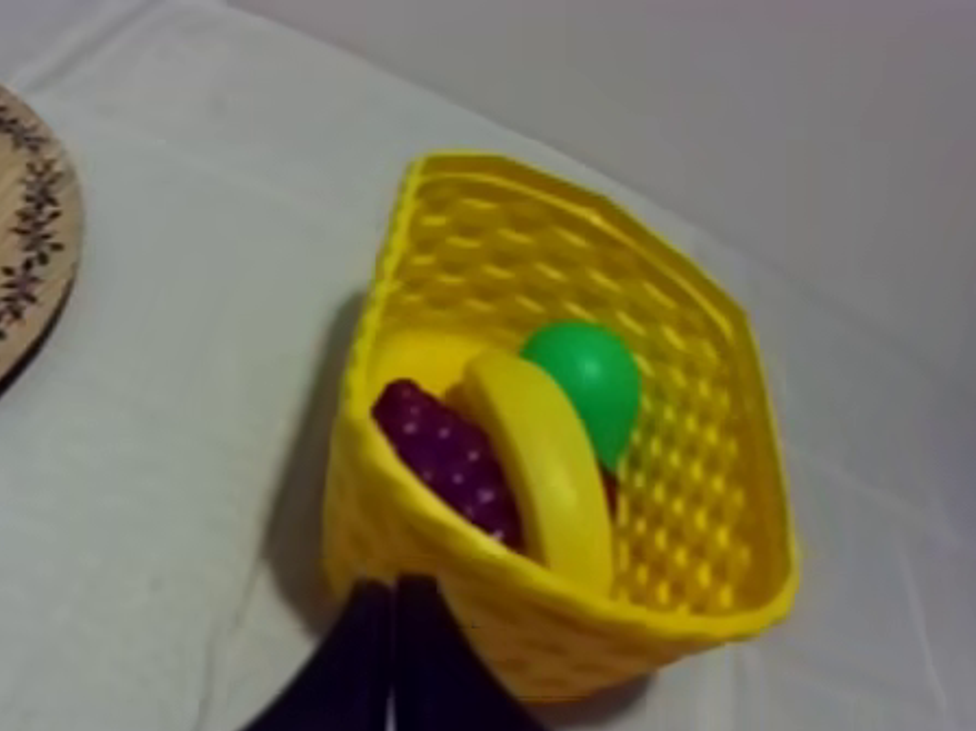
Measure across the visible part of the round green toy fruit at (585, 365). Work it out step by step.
True size ≈ 6.4 cm
Edge pixels: (555, 323), (633, 431)
Apparent size = √((633 − 555)² + (431 − 323)²) = 133 px
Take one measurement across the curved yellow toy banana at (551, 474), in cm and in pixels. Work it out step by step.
True size ≈ 3.5 cm
Edge pixels: (513, 490), (593, 457)
Apparent size = √((593 − 513)² + (490 − 457)²) = 87 px
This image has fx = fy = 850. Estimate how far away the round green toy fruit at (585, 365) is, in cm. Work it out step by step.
Depth = focal length × true size ÷ apparent size = 850 × 6.4 ÷ 133 = 40.9 cm
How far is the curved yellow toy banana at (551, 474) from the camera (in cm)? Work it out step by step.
Depth = focal length × true size ÷ apparent size = 850 × 3.5 ÷ 87 = 34.2 cm
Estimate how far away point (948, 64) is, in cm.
53.3
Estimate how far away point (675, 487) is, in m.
0.38
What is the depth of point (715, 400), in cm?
38.4
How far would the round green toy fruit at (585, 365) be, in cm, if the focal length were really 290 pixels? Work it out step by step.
Depth = focal length × true size ÷ apparent size = 290 × 6.4 ÷ 133 = 14.0 cm
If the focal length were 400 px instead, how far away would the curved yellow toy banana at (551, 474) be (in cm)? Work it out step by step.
Depth = focal length × true size ÷ apparent size = 400 × 3.5 ÷ 87 = 16.1 cm
